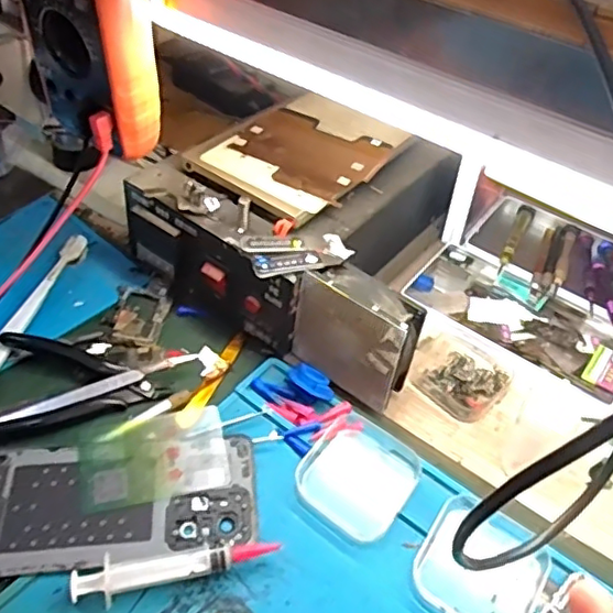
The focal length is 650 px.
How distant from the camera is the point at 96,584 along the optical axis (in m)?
0.356

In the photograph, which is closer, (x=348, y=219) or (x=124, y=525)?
(x=124, y=525)

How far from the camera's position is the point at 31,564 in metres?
0.367

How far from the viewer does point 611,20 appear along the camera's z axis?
8.90 inches

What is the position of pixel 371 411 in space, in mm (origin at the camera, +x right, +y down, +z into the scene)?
(45, 69, 456)

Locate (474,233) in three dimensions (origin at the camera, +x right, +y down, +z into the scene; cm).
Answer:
(15.4, -6.8, 58.7)

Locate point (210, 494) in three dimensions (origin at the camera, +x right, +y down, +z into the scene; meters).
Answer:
(-0.055, 0.107, 0.399)

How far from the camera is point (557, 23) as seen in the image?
0.234 m

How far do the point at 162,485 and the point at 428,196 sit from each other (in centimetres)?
30.9

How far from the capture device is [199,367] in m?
0.468

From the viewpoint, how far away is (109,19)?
33.5 cm

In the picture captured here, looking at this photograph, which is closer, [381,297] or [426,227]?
[381,297]

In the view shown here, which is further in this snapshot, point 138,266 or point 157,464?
point 138,266

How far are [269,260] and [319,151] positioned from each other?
11.6 cm

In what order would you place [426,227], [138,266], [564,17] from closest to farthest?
[564,17] → [138,266] → [426,227]

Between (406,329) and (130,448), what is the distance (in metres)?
0.183

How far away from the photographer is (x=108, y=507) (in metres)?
0.388

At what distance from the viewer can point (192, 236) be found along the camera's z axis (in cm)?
46.6

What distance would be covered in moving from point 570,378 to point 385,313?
0.177 metres

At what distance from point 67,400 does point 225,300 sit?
123mm

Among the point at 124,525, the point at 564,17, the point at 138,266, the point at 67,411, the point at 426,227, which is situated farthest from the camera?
the point at 426,227

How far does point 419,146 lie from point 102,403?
31.1cm

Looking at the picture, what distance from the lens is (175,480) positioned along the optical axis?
40.2 cm
